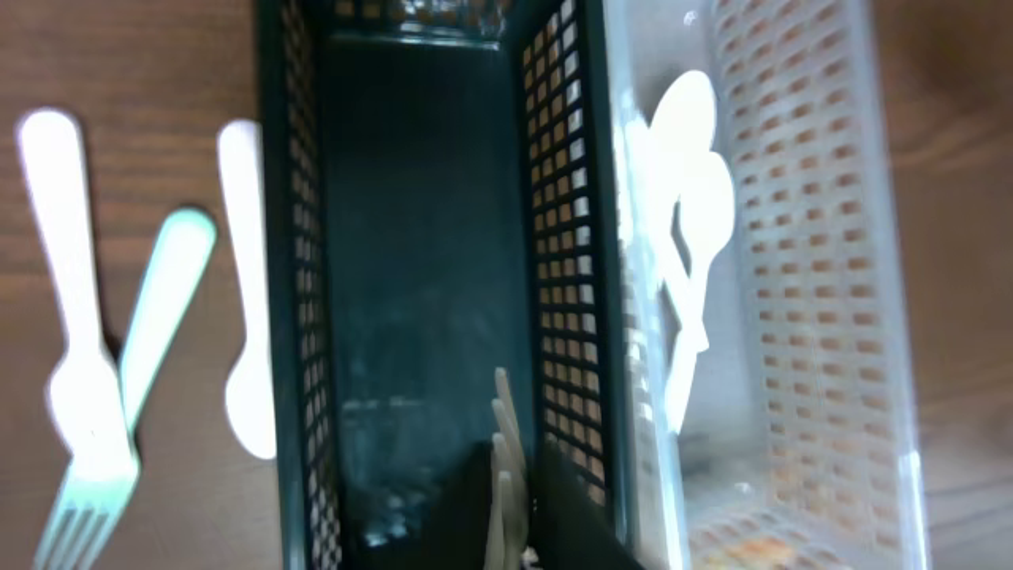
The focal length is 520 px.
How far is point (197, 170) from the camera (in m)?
0.238
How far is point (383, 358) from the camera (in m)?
0.255
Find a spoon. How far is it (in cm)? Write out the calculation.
Pixel: (241, 168)
Endpoints: (235, 121), (252, 453)
Apparent size = √((252 − 235)² + (453 − 121)²) = 332 px
True size ≈ 15.7 cm
Distance from the camera = focal length × true size ÷ apparent size = 520 × 15.7 ÷ 332 = 24.6 cm
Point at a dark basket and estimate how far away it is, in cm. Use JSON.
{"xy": [440, 198], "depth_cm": 26.4}
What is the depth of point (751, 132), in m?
0.294
